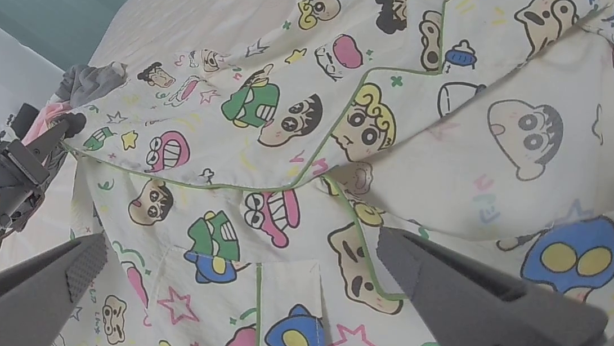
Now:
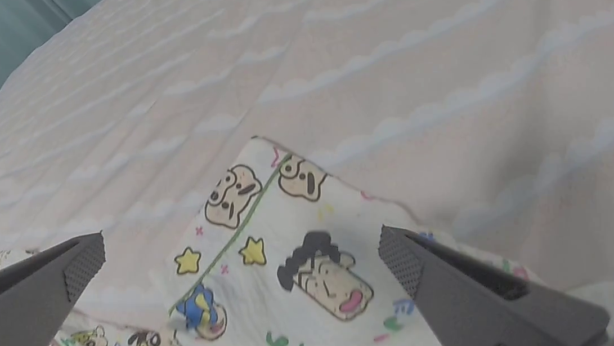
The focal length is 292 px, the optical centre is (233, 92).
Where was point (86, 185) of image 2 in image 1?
[228, 4]
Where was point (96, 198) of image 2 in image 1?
[239, 5]
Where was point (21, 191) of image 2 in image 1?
[158, 46]
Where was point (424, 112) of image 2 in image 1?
out of view
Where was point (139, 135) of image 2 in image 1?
out of view
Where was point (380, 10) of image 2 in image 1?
out of view
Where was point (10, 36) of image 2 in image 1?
out of view
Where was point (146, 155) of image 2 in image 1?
out of view
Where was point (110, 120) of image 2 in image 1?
out of view
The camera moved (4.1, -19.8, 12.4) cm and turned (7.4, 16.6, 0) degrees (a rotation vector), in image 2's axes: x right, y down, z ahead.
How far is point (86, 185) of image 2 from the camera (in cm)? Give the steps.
Same point in image 1: (228, 4)
Lens distortion: too large to triangulate
Depth ≈ 33.3 cm
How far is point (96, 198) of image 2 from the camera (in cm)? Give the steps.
Same point in image 1: (239, 5)
Lens distortion: too large to triangulate
Depth ≈ 30.7 cm
